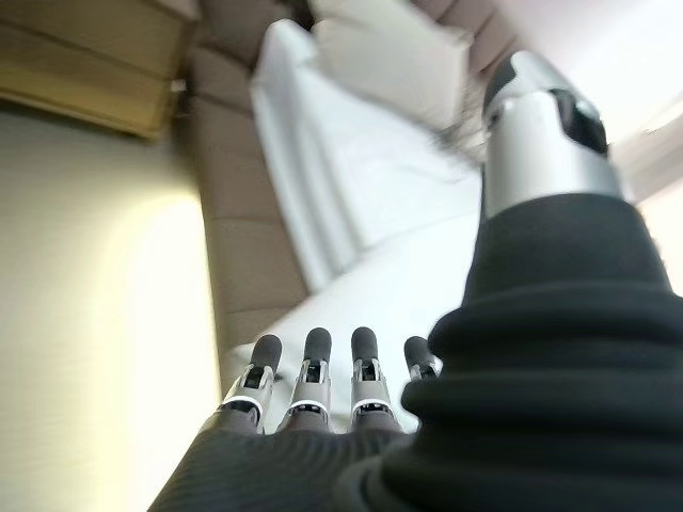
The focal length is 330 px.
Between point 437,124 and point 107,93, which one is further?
point 437,124

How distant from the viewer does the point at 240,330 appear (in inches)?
20.19

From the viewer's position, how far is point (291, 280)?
0.618m

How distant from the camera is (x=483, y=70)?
137.8cm

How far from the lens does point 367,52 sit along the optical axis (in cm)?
88.0

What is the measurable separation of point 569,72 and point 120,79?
1.908m

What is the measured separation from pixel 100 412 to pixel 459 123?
126.9 cm

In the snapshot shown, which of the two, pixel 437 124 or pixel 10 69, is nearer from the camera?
pixel 10 69

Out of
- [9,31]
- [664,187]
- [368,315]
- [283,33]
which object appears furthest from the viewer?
[664,187]

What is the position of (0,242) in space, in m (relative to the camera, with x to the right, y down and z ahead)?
(-0.594, -0.035, 0.565)

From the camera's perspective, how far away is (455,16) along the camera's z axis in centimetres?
116.0

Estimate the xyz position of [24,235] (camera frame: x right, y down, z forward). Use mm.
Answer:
(-576, -50, 592)

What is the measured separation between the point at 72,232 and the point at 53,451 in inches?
15.48

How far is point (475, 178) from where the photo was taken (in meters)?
1.183

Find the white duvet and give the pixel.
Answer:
(427, 288)

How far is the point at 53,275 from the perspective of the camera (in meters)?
0.587

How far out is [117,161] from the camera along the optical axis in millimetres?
778

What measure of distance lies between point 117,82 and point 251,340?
0.681 m
